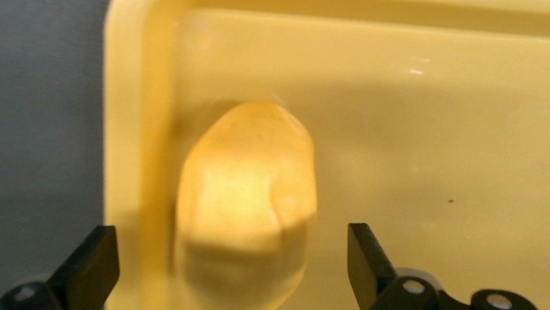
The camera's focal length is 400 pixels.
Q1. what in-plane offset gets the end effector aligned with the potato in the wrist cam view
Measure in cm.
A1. right: 0.6 centimetres, up: 1.9 centimetres

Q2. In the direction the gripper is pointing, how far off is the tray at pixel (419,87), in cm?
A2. 4.2 centimetres

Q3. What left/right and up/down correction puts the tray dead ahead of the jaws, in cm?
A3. right: 9.2 centimetres, up: 6.5 centimetres

